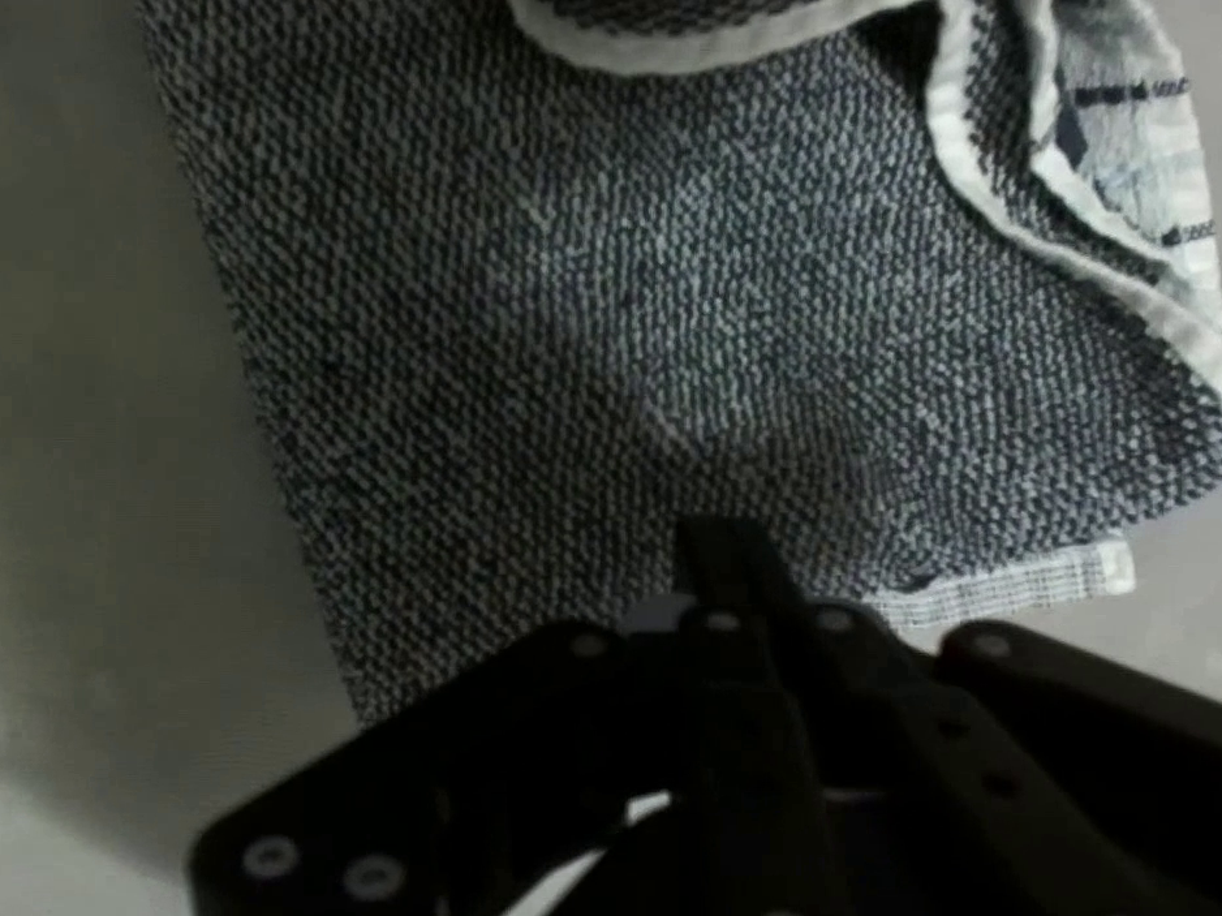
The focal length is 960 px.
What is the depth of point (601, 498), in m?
0.205
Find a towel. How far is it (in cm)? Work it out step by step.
Pixel: (672, 258)
Endpoints: (245, 362), (1197, 197)
Size in the image = √((1197 - 245)² + (362 - 197)²) = 966 px
True size ≈ 21.3 cm
Distance = focal length · true size / size in the image = 960 · 21.3 / 966 = 21.2 cm
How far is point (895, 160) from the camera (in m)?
0.211
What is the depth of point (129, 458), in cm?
22.8
